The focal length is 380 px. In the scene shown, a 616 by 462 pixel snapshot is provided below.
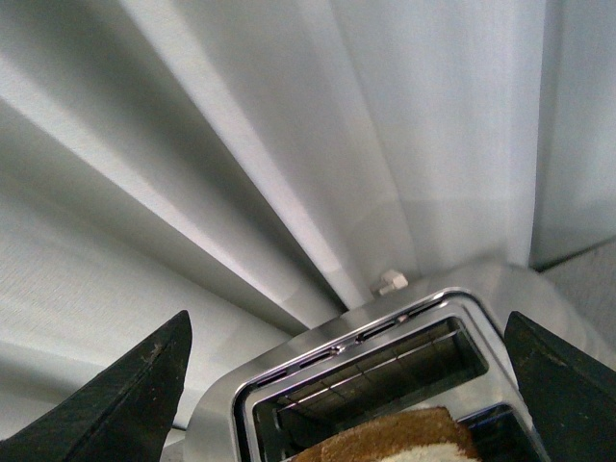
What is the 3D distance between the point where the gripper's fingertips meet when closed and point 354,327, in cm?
14.6

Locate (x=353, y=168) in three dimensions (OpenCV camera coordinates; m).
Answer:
(0.035, -0.052, 0.300)

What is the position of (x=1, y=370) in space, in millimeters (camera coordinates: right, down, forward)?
(-255, 112, 316)

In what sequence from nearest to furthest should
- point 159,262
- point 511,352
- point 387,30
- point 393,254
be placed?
point 511,352, point 387,30, point 159,262, point 393,254

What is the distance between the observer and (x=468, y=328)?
21.4 centimetres

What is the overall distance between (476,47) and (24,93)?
0.215 metres

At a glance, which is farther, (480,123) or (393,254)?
(393,254)

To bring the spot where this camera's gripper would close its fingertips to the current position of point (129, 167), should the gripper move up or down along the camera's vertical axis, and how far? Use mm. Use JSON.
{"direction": "up", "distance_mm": 57}

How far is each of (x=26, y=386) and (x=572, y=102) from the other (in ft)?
1.667

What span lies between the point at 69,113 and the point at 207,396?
0.189 m

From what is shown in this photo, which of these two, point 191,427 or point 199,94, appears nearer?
point 199,94

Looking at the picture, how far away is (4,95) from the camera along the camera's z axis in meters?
0.159

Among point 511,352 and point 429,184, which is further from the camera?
point 429,184

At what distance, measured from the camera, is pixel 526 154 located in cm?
26.1

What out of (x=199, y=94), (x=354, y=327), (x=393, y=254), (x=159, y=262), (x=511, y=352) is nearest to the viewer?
(x=511, y=352)

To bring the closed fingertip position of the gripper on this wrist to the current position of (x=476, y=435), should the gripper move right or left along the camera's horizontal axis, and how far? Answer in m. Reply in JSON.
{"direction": "right", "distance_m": 0.079}

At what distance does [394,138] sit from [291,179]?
95 mm

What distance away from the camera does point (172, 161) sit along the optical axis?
217 mm

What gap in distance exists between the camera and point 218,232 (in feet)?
0.810

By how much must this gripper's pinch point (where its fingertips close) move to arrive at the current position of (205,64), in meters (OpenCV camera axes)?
(-0.054, -0.100, 0.072)

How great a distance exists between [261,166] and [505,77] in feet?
0.472

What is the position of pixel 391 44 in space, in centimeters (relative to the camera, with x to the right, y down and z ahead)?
(4.8, -11.0, 21.9)

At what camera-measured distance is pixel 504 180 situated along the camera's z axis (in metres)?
0.275

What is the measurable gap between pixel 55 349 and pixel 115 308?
0.167 feet

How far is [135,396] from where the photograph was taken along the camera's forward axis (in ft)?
0.237

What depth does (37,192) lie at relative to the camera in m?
0.206

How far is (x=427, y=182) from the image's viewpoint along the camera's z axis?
0.314 meters
